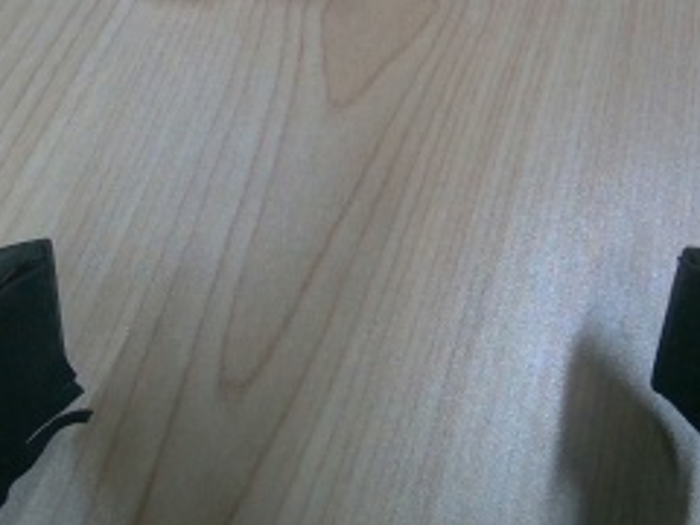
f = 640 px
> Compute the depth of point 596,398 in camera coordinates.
10.4 centimetres.
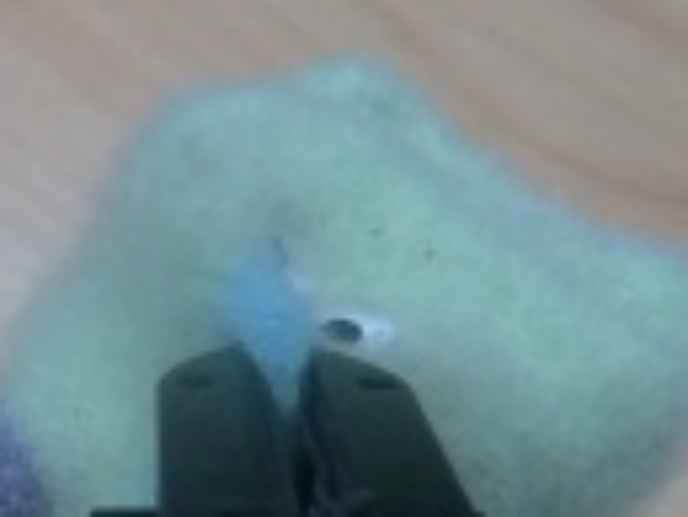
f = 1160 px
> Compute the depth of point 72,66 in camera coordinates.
28.7 centimetres.
